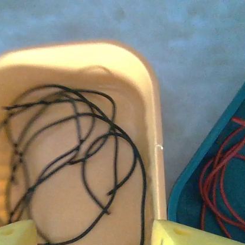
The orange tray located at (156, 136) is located 4 inches from the end effector's fingertips.
